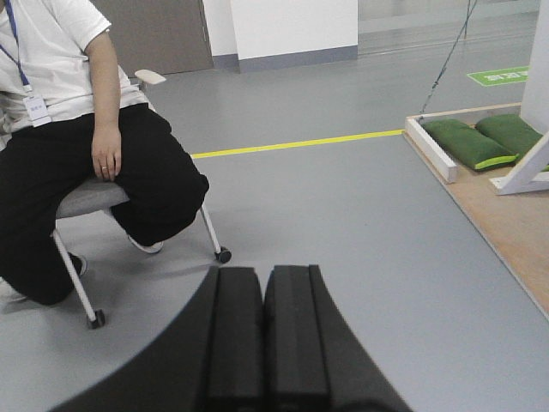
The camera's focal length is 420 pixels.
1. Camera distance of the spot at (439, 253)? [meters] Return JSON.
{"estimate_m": 1.43}
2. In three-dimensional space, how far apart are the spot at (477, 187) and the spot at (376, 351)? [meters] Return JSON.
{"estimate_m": 0.89}
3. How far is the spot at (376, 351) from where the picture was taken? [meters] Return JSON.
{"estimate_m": 1.13}
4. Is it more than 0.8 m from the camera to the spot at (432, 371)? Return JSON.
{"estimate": true}
